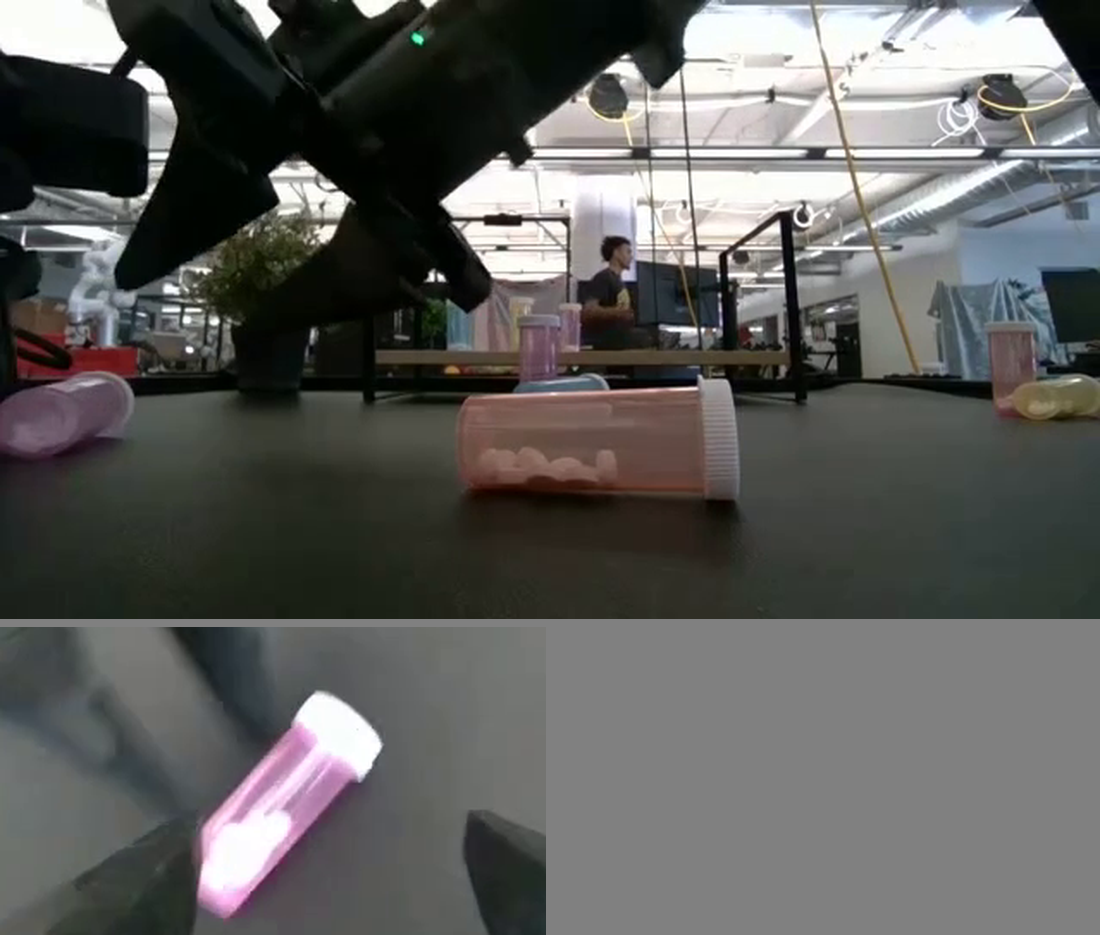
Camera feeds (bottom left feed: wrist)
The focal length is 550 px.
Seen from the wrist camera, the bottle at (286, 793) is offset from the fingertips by 9 mm left.
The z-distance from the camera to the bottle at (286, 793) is 159 mm.
